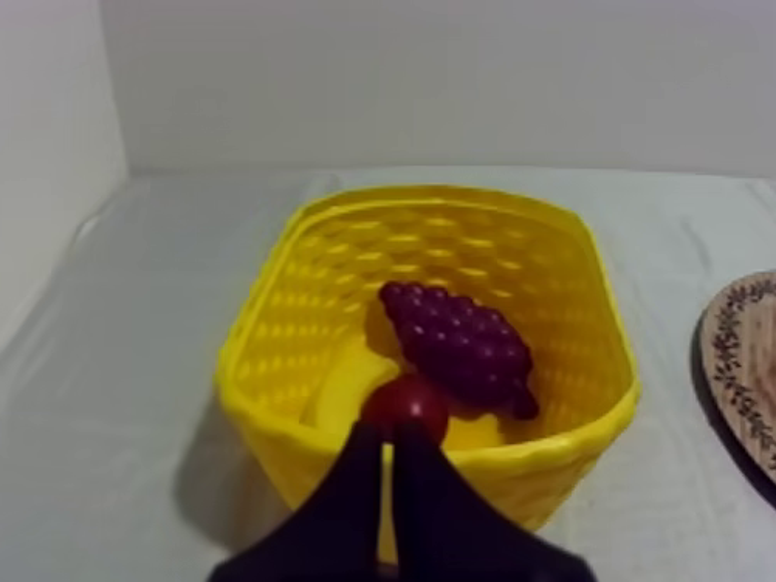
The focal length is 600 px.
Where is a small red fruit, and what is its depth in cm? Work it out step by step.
Location: (408, 398)
Endpoints: (365, 404), (447, 411)
Span in pixels = √((447 − 365)² + (411 − 404)²) = 82 px
Actual span ≈ 4.8 cm
Depth = focal length × actual span ÷ span in pixels = 600 × 4.8 ÷ 82 = 35.1 cm
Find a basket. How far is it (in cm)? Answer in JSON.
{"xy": [490, 243], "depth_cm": 40.4}
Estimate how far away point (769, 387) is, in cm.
35.8
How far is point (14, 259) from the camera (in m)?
0.493
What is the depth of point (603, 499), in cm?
31.4
